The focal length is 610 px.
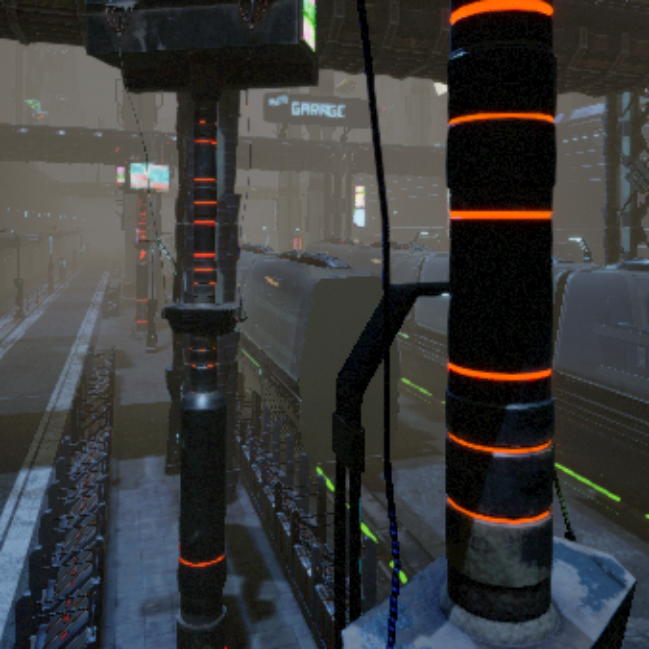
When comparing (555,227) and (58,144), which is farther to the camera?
(555,227)

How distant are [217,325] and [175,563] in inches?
246

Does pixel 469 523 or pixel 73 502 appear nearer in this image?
pixel 469 523

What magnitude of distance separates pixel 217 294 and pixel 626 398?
9507 mm

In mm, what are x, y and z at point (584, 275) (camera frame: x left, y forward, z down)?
(-7024, 16390, -1411)

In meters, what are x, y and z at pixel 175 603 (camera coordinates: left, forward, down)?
(2.34, 10.72, 4.30)

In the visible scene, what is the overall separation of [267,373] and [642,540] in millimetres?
10591

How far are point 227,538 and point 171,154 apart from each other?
108ft

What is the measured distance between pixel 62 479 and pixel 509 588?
13.1 meters

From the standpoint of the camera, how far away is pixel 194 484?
772 cm

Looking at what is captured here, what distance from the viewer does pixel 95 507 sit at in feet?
40.3

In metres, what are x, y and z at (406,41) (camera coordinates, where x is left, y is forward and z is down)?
(-1.94, 13.60, -6.73)

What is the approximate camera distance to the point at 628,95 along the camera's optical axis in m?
19.0

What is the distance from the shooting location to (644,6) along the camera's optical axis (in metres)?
15.5

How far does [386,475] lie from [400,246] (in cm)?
2694

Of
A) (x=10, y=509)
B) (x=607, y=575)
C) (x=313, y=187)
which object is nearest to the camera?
(x=607, y=575)

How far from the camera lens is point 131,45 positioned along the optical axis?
681 cm

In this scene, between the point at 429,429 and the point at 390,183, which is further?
the point at 390,183

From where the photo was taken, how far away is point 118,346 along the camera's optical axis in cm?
3112

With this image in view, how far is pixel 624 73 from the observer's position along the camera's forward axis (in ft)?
52.2

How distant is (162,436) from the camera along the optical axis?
18.3 meters

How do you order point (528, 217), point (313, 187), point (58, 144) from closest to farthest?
point (528, 217)
point (58, 144)
point (313, 187)

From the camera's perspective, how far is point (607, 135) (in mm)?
19059
